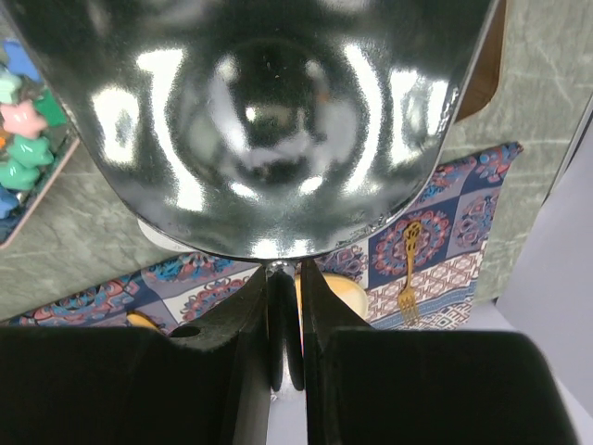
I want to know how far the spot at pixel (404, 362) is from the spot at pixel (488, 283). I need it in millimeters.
Looks like 652 millimeters.
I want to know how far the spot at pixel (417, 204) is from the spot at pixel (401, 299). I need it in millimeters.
Looks like 185 millimeters.
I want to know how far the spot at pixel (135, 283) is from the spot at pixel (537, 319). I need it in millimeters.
Looks like 608 millimeters.
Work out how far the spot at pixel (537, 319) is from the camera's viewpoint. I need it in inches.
Somewhere near 23 inches.
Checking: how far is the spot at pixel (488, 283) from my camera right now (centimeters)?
I'd estimate 60 centimeters.
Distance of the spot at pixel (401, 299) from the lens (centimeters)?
Depth: 53 centimeters.
